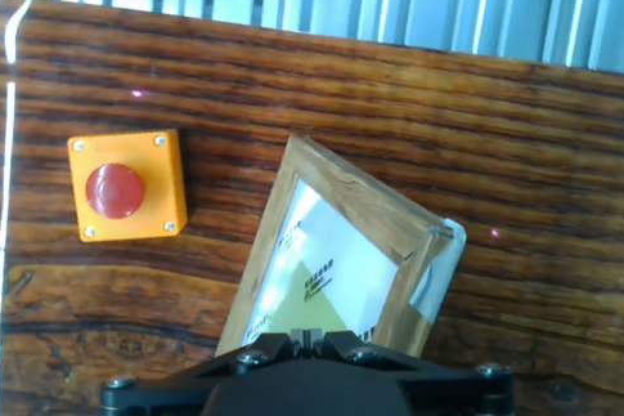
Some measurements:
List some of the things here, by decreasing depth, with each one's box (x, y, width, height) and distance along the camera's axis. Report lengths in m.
- orange emergency stop button: [86, 164, 59, 55]; 0.394 m
- wooden picture frame: [216, 135, 248, 222]; 0.250 m

